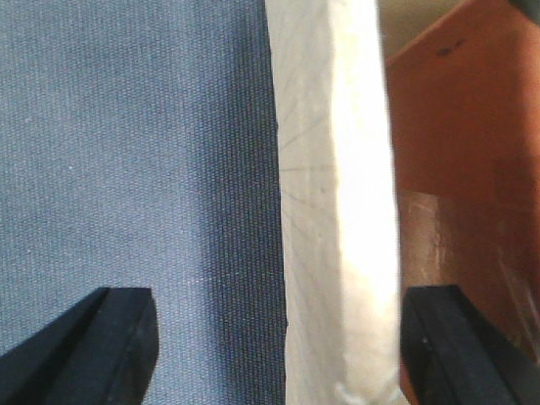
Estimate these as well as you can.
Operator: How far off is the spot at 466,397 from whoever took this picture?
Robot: Depth: 3.0 inches.
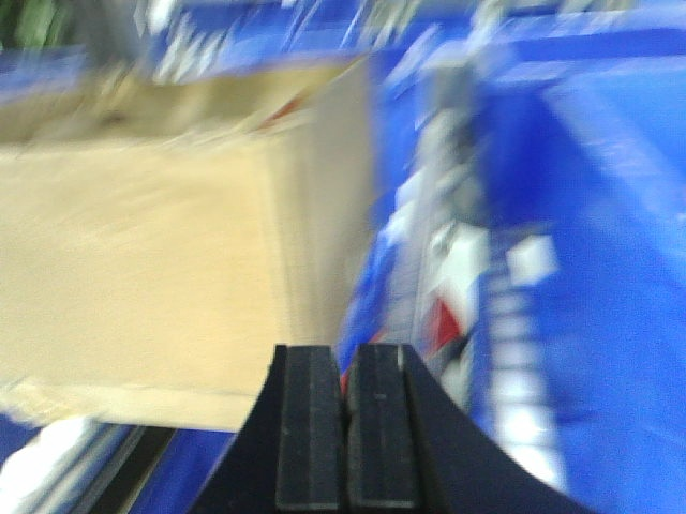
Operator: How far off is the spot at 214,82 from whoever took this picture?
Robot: Depth: 19.1 inches.
